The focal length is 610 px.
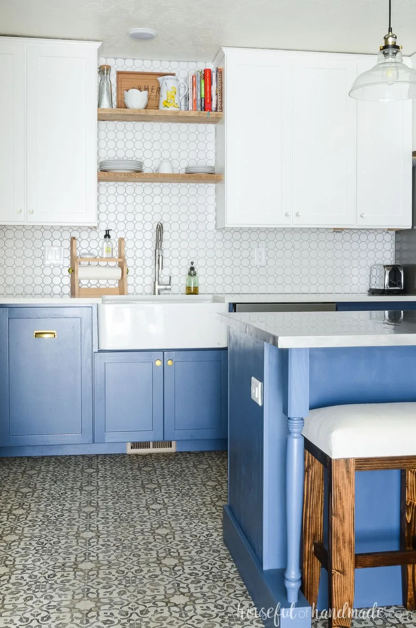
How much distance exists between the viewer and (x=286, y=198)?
3.99 m

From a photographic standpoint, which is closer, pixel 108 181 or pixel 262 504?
pixel 262 504

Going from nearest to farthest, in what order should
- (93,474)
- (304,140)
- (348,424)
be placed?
(348,424) → (93,474) → (304,140)

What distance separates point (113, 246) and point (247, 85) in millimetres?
1383

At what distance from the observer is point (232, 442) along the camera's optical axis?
2.37 m

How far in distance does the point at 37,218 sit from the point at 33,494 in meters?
1.69

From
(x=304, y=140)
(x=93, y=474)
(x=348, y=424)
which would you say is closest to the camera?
(x=348, y=424)

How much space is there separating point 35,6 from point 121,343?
1.93 m

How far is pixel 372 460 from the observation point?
5.31 ft

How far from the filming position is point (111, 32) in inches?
146

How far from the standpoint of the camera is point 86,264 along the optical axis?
423 centimetres

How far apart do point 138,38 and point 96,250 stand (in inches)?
54.3

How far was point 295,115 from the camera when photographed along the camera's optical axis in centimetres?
398

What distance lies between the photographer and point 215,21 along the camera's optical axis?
354 centimetres

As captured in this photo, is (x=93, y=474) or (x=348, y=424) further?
(x=93, y=474)

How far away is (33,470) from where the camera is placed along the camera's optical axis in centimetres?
347

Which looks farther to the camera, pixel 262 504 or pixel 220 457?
pixel 220 457

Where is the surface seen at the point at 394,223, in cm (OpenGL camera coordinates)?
(127, 61, -415)

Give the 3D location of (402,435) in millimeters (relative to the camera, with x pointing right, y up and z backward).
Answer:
(516, -323, -1619)

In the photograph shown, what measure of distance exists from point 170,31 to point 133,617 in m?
3.19

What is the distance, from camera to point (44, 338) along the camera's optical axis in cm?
359

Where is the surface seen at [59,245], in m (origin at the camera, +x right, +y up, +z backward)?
(-1.01, 0.46, -4.15)

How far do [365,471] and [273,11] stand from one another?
2718mm
